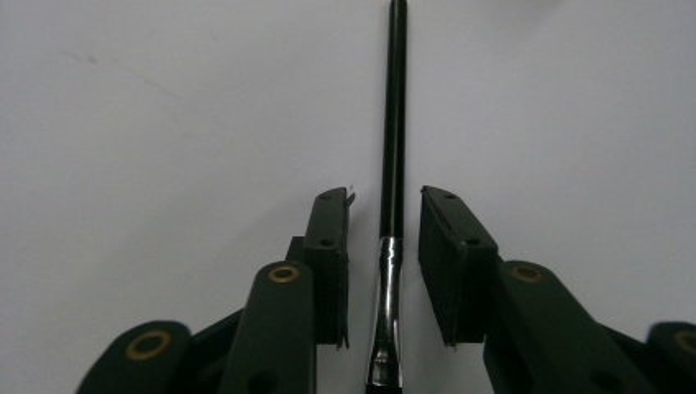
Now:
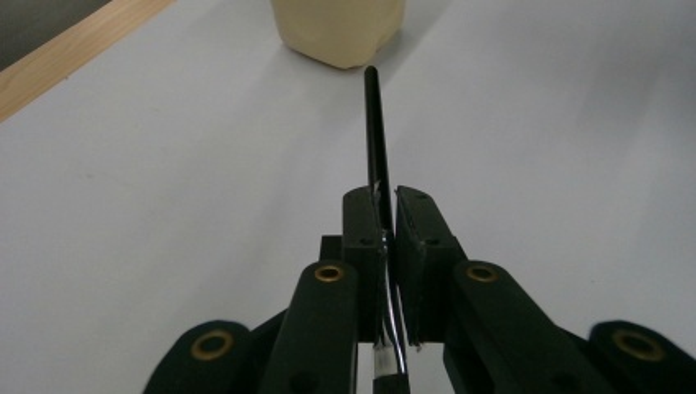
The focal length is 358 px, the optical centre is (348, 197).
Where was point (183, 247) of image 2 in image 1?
[236, 203]
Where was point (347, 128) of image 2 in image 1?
[524, 38]
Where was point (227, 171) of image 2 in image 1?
[316, 83]
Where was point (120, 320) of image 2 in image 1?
[124, 317]
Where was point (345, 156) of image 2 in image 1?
[522, 86]
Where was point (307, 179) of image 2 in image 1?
[456, 117]
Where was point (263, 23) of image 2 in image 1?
out of view
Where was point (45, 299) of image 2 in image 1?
[7, 257]
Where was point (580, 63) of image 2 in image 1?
out of view
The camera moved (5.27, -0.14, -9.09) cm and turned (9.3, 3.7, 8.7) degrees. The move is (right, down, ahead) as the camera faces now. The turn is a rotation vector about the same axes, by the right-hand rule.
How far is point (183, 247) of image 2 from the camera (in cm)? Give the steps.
Match in image 1: (236, 203)
Lens distortion: small
Without the rotation = (236, 203) rotated by (-9.3, -3.7, -8.7) degrees = (214, 282)
Shift in y = 282 - 247 = 35 px
Pixels from centre = 282 - 197 = 85 px
Depth = (focal length * move down - pixels from centre * move ahead) / shift = (358 * (-0.14) - 85 * (-9.09)) / 35 = (-50.12 - (-772.65)) / 35 = 722.53 / 35 = 20.6 cm
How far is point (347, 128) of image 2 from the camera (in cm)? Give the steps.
Match in image 1: (524, 38)
Lens distortion: small
Without the rotation = (524, 38) rotated by (-9.3, -3.7, -8.7) degrees = (467, 86)
Shift in x = 467 - 347 = 120 px
Pixels from centre = 467 - 348 = 119 px
Depth = (focal length * move right - pixels from centre * move ahead) / shift = (358 * 5.27 - 119 * (-9.09)) / 120 = (1886.66 - (-1081.71)) / 120 = 2968.37 / 120 = 24.7 cm
